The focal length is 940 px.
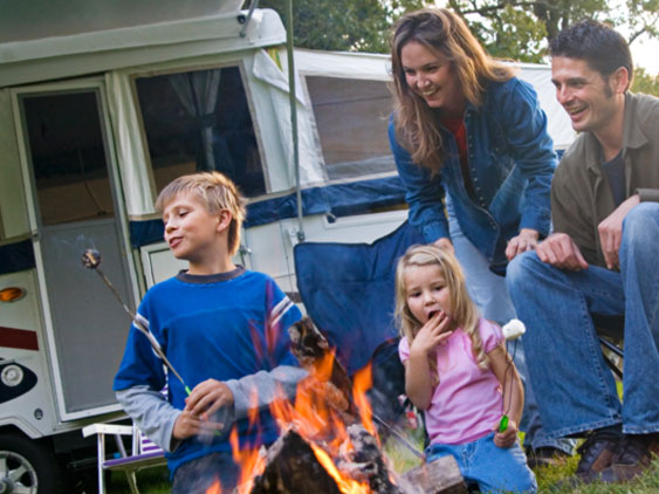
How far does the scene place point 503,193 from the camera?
3166mm

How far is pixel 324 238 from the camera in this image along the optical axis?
12.2ft

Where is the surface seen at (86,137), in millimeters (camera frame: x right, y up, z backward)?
(-948, 428, -3747)

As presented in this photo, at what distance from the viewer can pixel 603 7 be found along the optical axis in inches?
136

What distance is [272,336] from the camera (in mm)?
2958

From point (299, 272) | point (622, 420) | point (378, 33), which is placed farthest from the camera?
point (378, 33)

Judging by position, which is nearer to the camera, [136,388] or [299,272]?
[136,388]

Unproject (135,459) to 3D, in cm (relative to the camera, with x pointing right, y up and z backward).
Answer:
(-73, -81, -362)

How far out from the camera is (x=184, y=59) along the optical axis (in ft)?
12.4

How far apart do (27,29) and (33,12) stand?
12 cm

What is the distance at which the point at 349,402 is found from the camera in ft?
9.92

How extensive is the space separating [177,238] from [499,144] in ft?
3.64

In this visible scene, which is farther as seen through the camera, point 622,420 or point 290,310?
point 290,310

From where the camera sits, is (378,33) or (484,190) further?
(378,33)

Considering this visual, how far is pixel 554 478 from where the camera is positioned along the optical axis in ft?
8.87

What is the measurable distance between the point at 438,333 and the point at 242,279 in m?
0.64

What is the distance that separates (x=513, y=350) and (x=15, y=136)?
7.32 feet

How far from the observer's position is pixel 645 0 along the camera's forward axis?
11.1 feet

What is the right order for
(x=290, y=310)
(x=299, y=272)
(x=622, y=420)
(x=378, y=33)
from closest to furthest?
1. (x=622, y=420)
2. (x=290, y=310)
3. (x=299, y=272)
4. (x=378, y=33)

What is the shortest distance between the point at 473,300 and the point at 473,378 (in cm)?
42

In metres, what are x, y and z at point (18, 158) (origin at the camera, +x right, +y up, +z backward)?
(-1.27, 0.36, -3.94)

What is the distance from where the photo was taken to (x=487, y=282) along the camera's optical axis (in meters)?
3.16

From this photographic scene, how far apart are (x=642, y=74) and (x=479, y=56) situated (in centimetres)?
65
